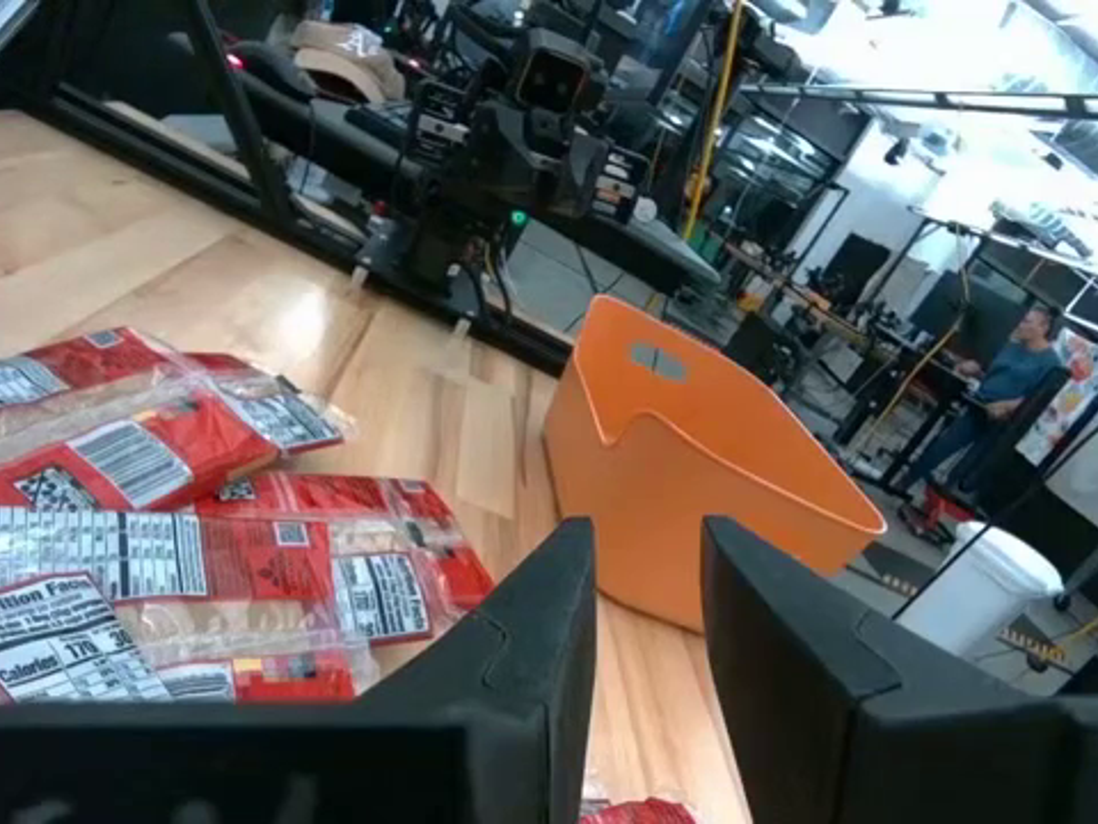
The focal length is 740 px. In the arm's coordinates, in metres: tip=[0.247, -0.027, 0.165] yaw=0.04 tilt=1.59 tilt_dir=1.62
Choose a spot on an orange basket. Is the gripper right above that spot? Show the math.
Orange basket: pixel (678, 445)
Where the gripper would land: below the picture
Error right in the picture ≈ 0.086 m
Error up in the picture ≈ 0.287 m
Picture right, in the arm's axes = (cos(yaw), sin(yaw)) = (cos(0.04), sin(0.04)) = (0.999, 0.040)
Picture up, in the arm's axes = (-sin(yaw), cos(yaw)) = (-0.040, 0.999)
Move = error right × picture right + error up × picture up = 0.086 × (0.999, 0.040) + 0.287 × (-0.040, 0.999) = (0.074, 0.290) m
Target = tip + move = (0.247, -0.027) + (0.074, 0.290) = (0.321, 0.263) m
Distance to move = √(0.074² + 0.290²) = 0.299 m
Lined up (within 0.02 m)? 0.299 ≥ 0.02, so no
